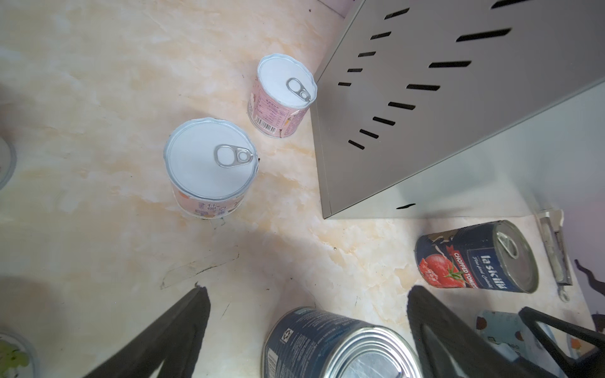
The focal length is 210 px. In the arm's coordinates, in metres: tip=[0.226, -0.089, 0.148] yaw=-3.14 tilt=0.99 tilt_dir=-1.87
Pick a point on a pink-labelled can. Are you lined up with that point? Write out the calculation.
Pink-labelled can: at (284, 91)
Going straight down, the gripper lands at: (246, 297)
Offset right in the image: about 0.008 m
Offset up in the image: about 0.198 m
Image right, in the arm's axes = (cos(yaw), sin(yaw)) = (cos(-3.14), sin(-3.14)) = (-1.000, -0.002)
Image up, in the arm's axes = (-sin(yaw), cos(yaw)) = (0.002, -1.000)
Move = offset right * image right + offset up * image up = 0.008 * (-1.000, -0.002) + 0.198 * (0.002, -1.000) = (-0.008, -0.198) m
Goal = tip + move = (0.226, -0.089) + (-0.008, -0.198) = (0.218, -0.287) m
Distance to move = sqrt((-0.008)^2 + (-0.198)^2) = 0.198 m
Lined up (within 0.02 m)? 0.198 >= 0.02, so no
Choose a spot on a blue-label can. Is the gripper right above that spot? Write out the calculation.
Blue-label can: at (480, 256)
Going straight down, the gripper lands at: (246, 297)
Offset right in the image: about 0.244 m
Offset up in the image: about 0.037 m
Image right, in the arm's axes = (cos(yaw), sin(yaw)) = (cos(-3.14), sin(-3.14)) = (-1.000, -0.002)
Image up, in the arm's axes = (-sin(yaw), cos(yaw)) = (0.002, -1.000)
Move = offset right * image right + offset up * image up = 0.244 * (-1.000, -0.002) + 0.037 * (0.002, -1.000) = (-0.244, -0.037) m
Goal = tip + move = (0.226, -0.089) + (-0.244, -0.037) = (-0.018, -0.126) m
Distance to move = sqrt((-0.244)^2 + (-0.037)^2) = 0.247 m
Lined up (within 0.02 m)? 0.247 >= 0.02, so no
